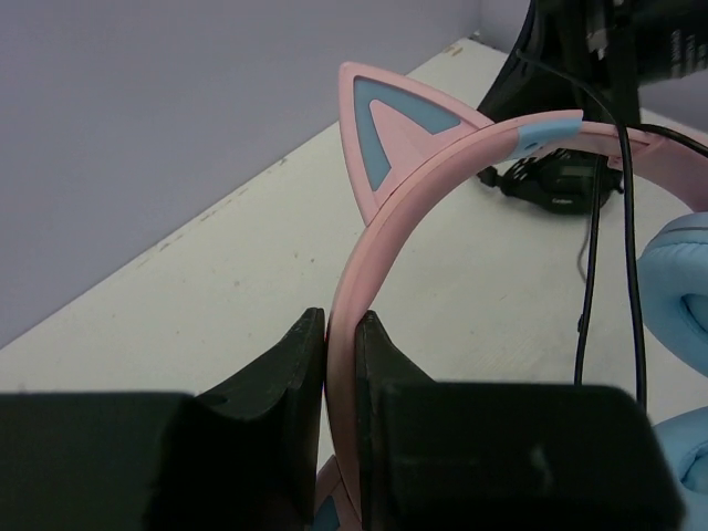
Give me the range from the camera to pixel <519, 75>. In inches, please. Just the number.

9.2

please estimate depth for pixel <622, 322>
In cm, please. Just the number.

47.2

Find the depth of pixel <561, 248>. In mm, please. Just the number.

537

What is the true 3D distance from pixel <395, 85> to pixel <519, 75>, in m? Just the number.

0.132

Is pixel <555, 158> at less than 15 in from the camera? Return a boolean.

False

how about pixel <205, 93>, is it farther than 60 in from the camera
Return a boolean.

False

